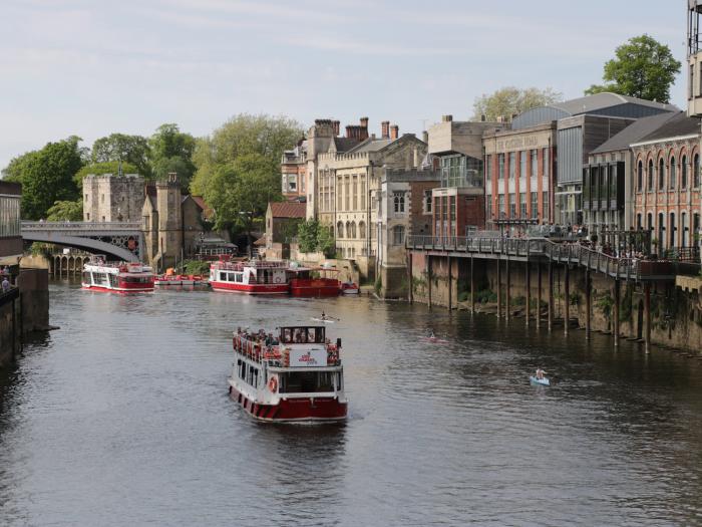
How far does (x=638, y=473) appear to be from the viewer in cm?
5088

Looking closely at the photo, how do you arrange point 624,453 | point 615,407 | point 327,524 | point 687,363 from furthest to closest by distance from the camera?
point 687,363
point 615,407
point 624,453
point 327,524

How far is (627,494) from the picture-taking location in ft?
158

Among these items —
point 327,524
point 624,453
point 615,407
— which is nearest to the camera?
point 327,524

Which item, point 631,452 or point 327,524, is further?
point 631,452

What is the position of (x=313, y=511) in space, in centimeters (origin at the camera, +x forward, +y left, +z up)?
(4622, 130, -855)

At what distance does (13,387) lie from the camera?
6994 cm

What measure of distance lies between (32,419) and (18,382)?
10855 millimetres

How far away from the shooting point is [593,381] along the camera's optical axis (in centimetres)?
7056

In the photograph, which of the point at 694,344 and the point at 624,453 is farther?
the point at 694,344

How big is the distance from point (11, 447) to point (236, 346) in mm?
14978

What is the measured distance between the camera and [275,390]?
59.9 meters

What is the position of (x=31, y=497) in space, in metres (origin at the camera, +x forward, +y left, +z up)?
(47.94, 11.43, -8.36)

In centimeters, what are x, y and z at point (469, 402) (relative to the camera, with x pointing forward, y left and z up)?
(6531, -579, -675)

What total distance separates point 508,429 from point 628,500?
38.3 feet

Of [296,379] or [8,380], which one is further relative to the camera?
[8,380]

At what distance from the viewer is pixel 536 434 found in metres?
57.4

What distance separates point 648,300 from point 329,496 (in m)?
37.0

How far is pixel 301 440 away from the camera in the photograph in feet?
186

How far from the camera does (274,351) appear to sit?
200ft

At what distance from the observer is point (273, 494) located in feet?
159

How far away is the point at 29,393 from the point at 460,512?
30.0 metres

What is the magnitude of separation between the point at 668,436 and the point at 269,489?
18254mm
